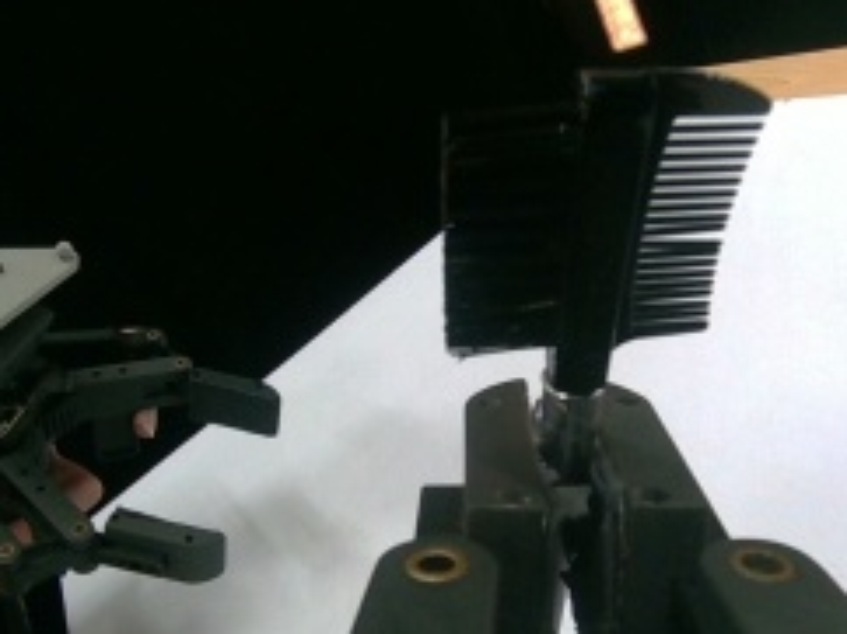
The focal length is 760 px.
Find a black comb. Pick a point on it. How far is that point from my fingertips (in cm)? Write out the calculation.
Where the fingertips would meet: at (541, 457), depth ≈ 11.2 cm
Black comb: at (593, 180), depth ≈ 7.5 cm
Forward = object depth - fingertip depth = 7.5 - 11.2 = -3.7 cm
Right of the fingertips ≈ 0.2 cm
Down from the fingertips ≈ -2.9 cm
Distance = sqrt(forward^2 + right^2 + down^2) = sqrt((-3.7)^2 + 0.2^2 + (-2.9)^2) = 4.7 cm
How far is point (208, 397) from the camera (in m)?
0.33
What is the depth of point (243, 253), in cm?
116.0
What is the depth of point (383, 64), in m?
1.21
